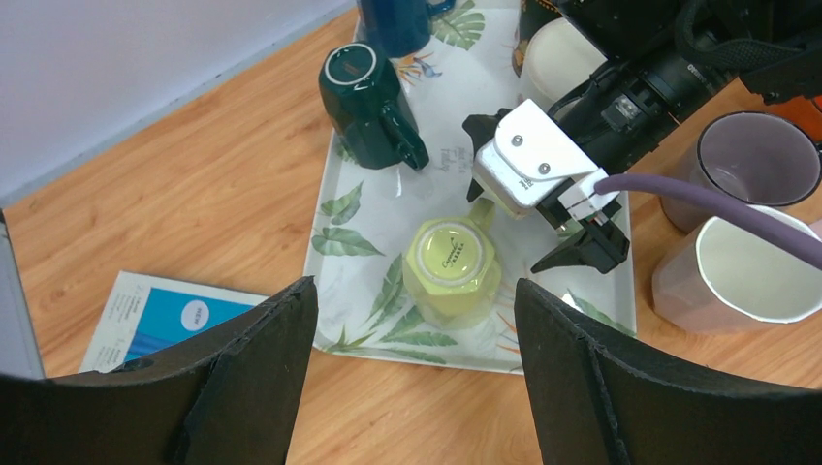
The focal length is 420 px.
Q1. Does the width of the mug at pixel (361, 89) fall short of 10 centimeters?
A: Yes
B: No
A1. A

Q2. Down or up in the picture: which way must the mug at pixel (361, 89) go to end up at the leaf-print tray at pixel (375, 203)?
A: down
B: up
A2. A

